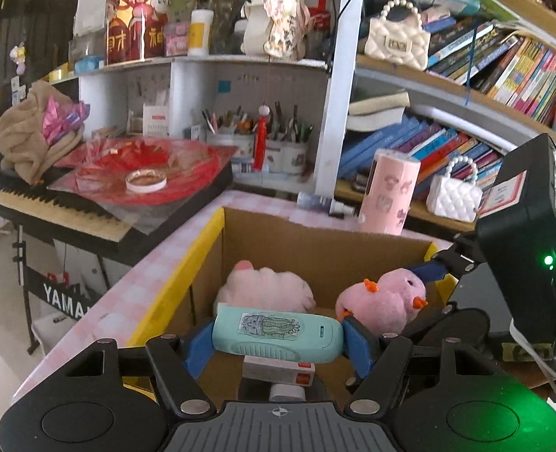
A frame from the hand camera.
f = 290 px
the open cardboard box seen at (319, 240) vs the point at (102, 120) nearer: the open cardboard box seen at (319, 240)
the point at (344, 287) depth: 32.2 cm
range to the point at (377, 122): 54.8 cm
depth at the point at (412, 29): 41.0 cm
